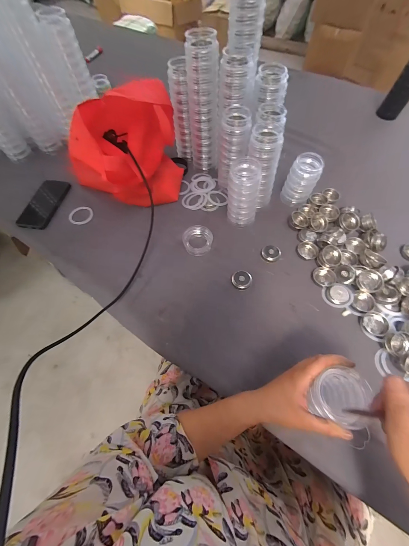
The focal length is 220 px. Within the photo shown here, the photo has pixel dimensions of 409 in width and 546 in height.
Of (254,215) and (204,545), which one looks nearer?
(204,545)

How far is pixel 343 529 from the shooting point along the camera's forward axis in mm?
374

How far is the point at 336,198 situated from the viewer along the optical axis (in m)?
0.58

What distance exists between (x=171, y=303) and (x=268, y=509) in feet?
1.10

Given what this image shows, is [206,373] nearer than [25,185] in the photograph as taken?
Yes

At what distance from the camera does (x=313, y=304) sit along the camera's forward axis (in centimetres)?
45.0

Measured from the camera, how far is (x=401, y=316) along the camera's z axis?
429 millimetres

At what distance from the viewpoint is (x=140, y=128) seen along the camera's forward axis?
0.46 m

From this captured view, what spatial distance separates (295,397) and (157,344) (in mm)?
251

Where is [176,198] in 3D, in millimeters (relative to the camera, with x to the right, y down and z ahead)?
(-76, -203, 596)

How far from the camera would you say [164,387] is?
18.96 inches

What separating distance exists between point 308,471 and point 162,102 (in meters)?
0.84

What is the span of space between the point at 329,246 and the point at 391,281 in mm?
138

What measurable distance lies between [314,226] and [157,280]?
40.2cm

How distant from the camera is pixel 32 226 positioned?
21.83 inches

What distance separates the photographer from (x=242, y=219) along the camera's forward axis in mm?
528

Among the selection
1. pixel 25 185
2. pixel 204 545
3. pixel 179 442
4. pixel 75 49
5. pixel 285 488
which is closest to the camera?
pixel 204 545

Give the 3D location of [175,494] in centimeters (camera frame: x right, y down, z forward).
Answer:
(-3.3, 24.4, 24.0)

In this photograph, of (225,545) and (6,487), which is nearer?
(6,487)

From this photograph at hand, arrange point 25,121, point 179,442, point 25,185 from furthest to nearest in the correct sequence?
1. point 25,185
2. point 25,121
3. point 179,442

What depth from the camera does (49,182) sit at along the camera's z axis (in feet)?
1.97

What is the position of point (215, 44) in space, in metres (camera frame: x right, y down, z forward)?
(0.021, -0.454, 0.433)

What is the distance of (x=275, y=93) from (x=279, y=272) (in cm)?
41.4
